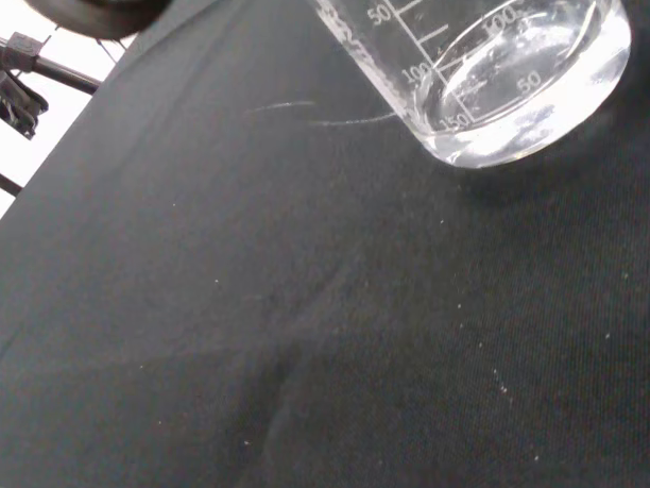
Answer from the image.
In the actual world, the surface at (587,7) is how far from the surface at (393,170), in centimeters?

approximately 7.5cm

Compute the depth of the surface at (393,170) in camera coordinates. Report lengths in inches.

approximately 8.3in

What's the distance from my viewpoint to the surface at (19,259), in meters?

approximately 0.459m

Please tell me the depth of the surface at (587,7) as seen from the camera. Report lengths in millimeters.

approximately 161mm

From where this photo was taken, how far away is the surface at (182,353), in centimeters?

approximately 22.9cm

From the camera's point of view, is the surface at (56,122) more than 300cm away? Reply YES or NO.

YES

